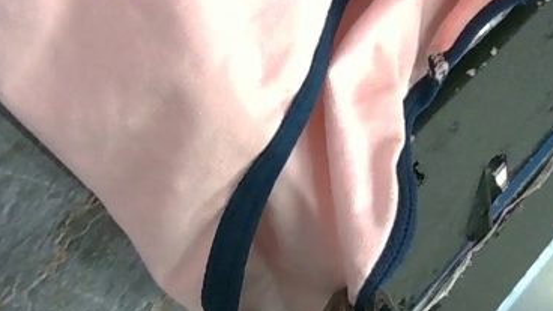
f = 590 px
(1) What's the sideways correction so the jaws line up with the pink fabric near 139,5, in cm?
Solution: left by 3.4 cm
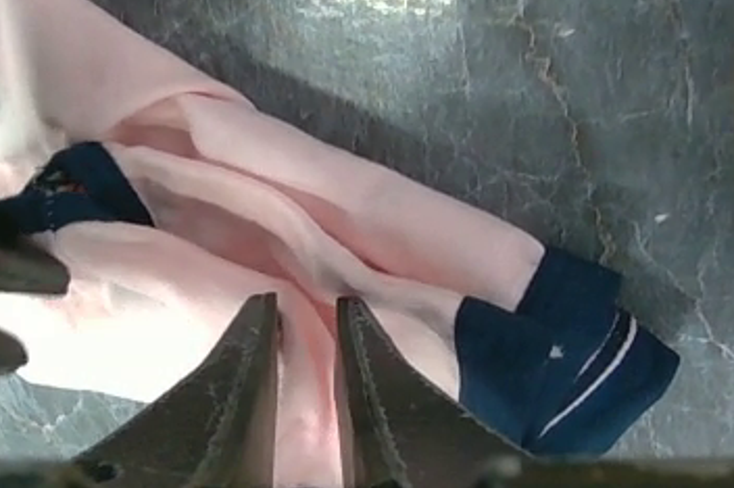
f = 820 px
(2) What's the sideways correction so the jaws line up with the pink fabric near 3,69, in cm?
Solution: left by 6.4 cm
